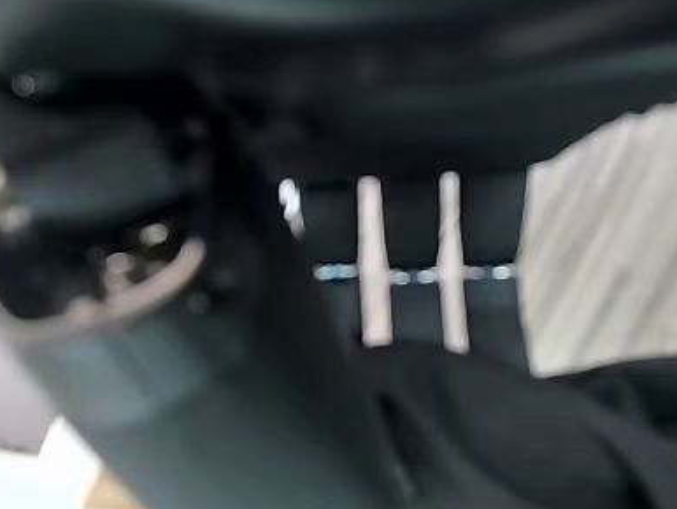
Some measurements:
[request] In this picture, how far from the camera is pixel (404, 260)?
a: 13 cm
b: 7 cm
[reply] a
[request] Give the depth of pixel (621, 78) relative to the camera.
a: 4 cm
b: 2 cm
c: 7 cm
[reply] c
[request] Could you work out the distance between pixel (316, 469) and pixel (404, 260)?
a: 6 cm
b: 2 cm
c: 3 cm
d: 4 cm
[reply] a
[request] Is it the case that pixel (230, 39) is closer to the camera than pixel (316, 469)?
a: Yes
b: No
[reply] a
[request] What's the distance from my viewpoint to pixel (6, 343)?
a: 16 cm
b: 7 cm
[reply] b
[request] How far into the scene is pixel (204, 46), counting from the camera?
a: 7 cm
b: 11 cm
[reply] a
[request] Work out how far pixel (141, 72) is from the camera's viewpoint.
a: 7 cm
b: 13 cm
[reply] a
